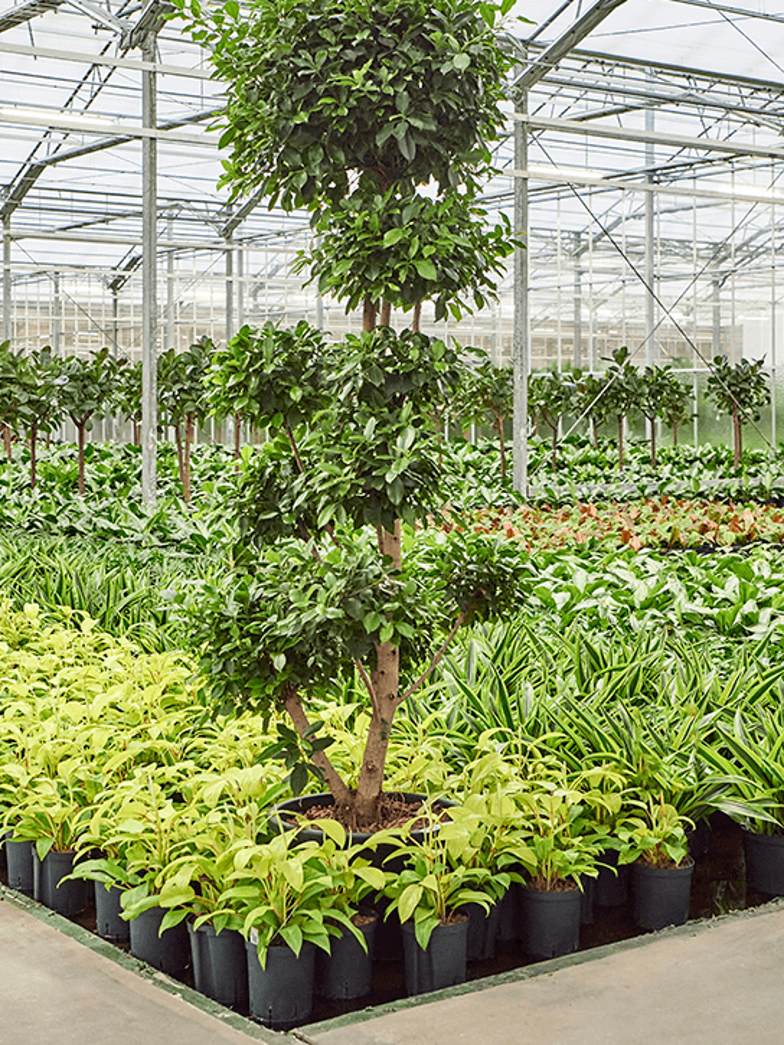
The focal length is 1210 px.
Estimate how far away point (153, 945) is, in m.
2.889
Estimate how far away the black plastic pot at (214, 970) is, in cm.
274.6
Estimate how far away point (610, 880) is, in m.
3.270
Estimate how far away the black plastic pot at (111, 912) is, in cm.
307.6
